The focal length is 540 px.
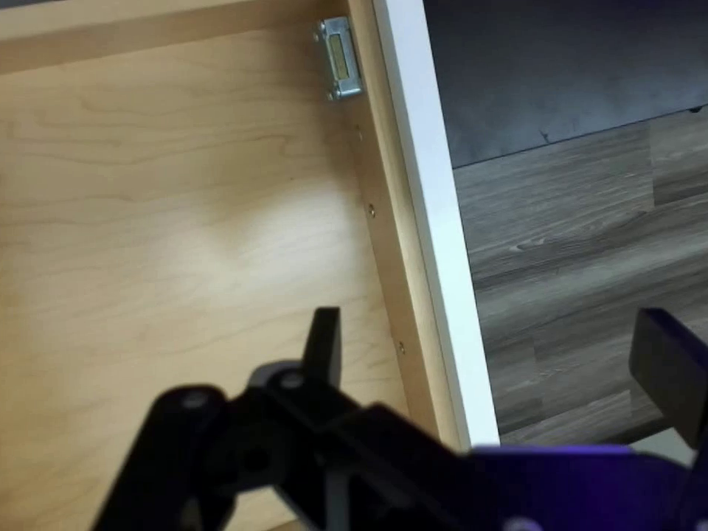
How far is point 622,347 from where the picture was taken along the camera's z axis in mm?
1368

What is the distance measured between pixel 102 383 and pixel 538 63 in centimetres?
36.1

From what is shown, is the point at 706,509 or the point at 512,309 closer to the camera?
the point at 706,509

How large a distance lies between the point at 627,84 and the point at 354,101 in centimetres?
19.9

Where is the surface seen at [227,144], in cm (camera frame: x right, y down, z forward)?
(-8.2, -7.9, 35.7)

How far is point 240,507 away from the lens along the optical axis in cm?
41.4

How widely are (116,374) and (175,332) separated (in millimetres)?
47

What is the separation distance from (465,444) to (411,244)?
5.16 inches

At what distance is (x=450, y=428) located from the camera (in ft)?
1.12

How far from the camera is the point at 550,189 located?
1.21 m

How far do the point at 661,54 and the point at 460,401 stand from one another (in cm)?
28.1

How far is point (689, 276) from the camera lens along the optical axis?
53.98 inches

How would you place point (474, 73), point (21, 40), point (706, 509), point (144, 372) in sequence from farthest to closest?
1. point (144, 372)
2. point (474, 73)
3. point (21, 40)
4. point (706, 509)

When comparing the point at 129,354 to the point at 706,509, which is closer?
the point at 706,509

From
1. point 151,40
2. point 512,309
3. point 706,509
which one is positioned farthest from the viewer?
point 512,309

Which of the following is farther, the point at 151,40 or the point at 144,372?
the point at 144,372

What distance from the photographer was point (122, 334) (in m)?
0.37

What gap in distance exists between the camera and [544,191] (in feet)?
3.97

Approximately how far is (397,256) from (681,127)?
1244 millimetres

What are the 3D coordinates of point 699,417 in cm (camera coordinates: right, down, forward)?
(8.1, 3.6, 12.3)

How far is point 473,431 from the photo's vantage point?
1.067 feet

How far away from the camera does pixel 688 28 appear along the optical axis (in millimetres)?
371

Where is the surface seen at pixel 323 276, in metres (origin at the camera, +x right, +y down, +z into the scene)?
(-0.022, 0.008, 0.392)
